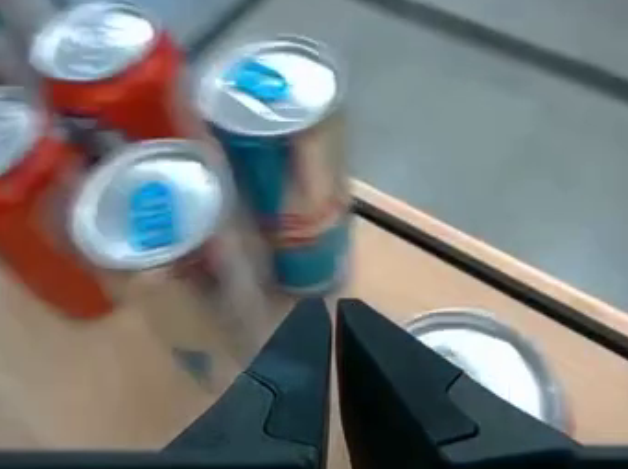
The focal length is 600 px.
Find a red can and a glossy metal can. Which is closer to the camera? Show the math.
Red can: at (107, 57), depth ~ 25.9 cm
Glossy metal can: at (271, 87), depth ~ 21.8 cm
Depths: 21.8 < 25.9
Closer: glossy metal can
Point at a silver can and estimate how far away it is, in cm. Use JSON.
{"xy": [155, 223], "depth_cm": 19.3}
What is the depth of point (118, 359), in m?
0.314
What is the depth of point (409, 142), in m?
1.468
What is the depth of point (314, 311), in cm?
9.7
